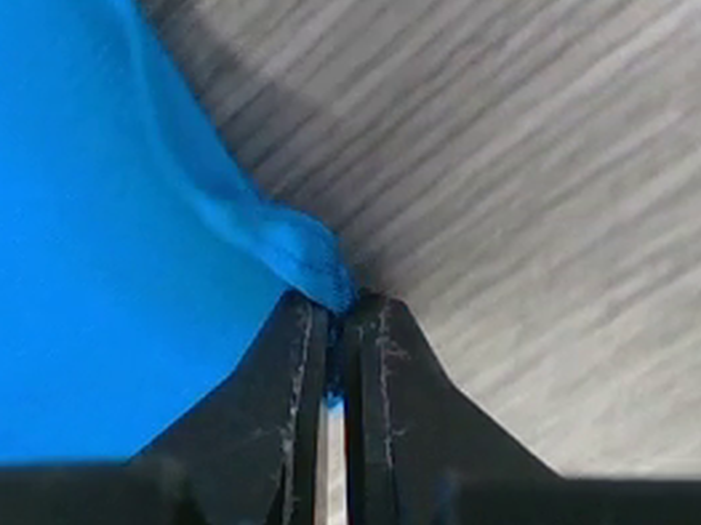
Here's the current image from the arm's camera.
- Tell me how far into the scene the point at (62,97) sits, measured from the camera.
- Maybe 0.142 m.
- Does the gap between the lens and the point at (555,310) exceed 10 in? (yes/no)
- No
